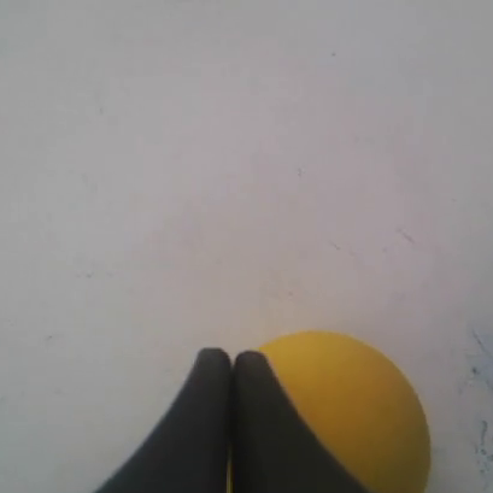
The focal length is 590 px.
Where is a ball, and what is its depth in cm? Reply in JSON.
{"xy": [367, 416], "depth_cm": 14.6}
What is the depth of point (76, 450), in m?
0.191
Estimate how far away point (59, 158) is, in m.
0.199
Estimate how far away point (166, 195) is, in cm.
20.2
